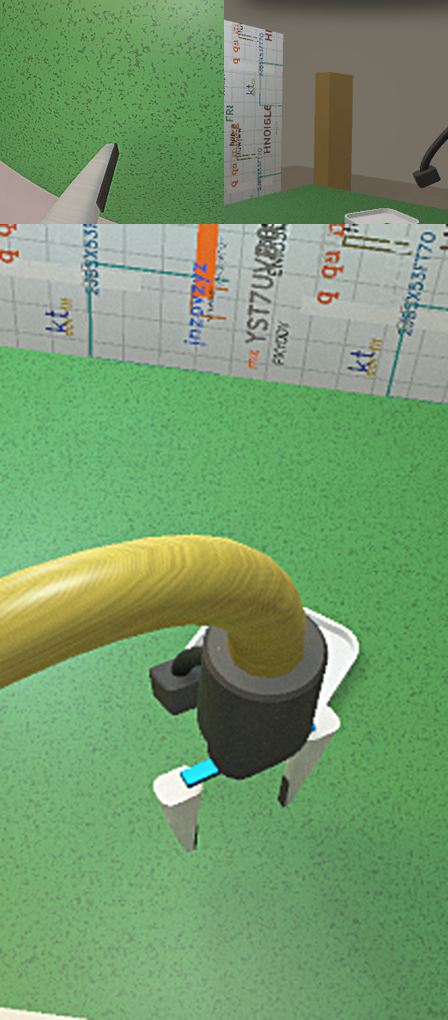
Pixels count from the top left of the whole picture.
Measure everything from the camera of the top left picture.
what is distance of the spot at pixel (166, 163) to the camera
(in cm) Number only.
15.3
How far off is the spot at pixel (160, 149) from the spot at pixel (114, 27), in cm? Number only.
9.5
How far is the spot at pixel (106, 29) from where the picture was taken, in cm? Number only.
10.9
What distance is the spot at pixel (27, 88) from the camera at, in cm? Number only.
14.7
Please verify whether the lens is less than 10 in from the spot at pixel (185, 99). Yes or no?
yes
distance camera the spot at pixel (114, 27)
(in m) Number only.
0.107
